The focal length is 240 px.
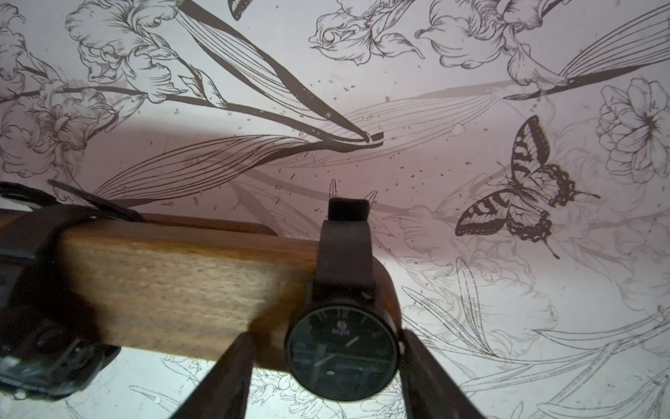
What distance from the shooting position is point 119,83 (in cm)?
19.0

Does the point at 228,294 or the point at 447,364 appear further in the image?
the point at 447,364

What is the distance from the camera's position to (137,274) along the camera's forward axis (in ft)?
0.31

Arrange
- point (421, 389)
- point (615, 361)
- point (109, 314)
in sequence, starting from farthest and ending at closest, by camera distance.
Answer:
point (615, 361) → point (109, 314) → point (421, 389)

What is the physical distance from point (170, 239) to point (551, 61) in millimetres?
253

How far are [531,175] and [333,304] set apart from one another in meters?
0.17

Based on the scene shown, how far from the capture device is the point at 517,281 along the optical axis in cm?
16.9

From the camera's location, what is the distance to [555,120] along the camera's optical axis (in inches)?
6.75

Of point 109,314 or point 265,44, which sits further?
point 265,44

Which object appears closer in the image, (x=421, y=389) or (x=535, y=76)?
(x=421, y=389)

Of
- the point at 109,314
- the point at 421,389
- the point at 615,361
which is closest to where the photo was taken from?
the point at 421,389

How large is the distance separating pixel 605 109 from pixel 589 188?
0.167 feet

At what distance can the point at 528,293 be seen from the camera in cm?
16.8

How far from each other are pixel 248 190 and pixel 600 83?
0.25 metres

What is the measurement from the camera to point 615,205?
0.17 meters

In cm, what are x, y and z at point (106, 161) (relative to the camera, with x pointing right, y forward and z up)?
(-18.4, 18.8, 3.6)

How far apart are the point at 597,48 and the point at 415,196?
15.3cm

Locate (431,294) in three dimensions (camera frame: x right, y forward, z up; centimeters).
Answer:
(6.6, 17.2, -5.5)

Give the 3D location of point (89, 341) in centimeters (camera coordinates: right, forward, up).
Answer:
(-10.9, 10.4, -5.5)

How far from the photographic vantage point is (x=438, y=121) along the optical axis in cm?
17.6

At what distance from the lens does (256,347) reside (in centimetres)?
9.5

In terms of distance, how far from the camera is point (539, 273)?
0.17 metres

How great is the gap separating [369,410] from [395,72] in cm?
22.3
